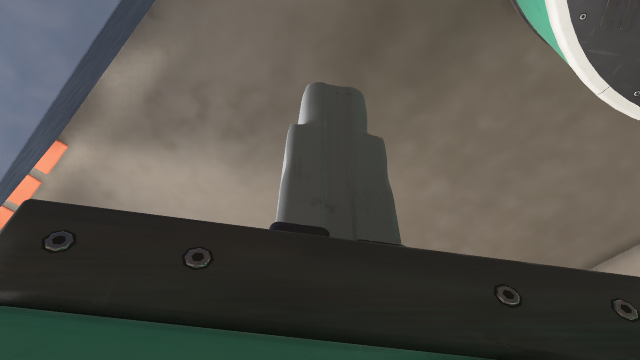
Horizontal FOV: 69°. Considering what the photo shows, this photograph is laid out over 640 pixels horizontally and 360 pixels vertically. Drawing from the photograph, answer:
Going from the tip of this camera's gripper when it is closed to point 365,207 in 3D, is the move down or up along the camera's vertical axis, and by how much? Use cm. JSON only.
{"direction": "down", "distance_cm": 3.1}

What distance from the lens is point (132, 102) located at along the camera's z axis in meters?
0.89

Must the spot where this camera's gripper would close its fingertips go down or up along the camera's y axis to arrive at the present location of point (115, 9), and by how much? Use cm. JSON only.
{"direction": "up", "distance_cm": 11.6}

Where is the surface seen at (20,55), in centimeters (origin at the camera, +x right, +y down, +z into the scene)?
(-26.2, -10.9, 40.8)

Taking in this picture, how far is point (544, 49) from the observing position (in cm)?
81.2

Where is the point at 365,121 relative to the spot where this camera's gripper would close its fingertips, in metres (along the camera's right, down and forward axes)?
(0.010, 0.007, -0.021)

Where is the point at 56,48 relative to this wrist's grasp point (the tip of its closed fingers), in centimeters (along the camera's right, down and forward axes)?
(-23.2, -8.9, 24.0)

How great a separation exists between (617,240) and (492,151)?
16.98 inches

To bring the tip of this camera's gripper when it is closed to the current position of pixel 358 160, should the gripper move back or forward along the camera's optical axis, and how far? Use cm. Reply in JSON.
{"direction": "back", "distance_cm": 4.1}

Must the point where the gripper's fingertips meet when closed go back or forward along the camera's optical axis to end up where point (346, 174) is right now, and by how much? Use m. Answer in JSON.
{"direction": "back", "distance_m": 0.045}

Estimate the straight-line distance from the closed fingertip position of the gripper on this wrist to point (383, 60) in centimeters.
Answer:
70.0

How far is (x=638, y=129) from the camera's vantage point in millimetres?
909

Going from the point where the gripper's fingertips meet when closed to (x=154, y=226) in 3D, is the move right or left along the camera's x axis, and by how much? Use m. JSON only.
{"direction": "left", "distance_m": 0.031}

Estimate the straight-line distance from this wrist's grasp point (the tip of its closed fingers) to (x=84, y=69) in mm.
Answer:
418

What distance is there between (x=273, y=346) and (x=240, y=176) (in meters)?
0.95

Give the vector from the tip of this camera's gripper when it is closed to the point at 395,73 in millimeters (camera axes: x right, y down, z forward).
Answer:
(133, -168, 681)

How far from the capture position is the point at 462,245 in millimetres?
1115

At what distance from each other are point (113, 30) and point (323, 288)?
0.49m

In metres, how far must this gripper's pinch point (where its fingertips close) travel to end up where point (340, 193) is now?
0.06

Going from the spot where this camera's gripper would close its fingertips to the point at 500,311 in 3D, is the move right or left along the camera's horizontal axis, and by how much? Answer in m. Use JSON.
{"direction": "right", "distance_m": 0.025}
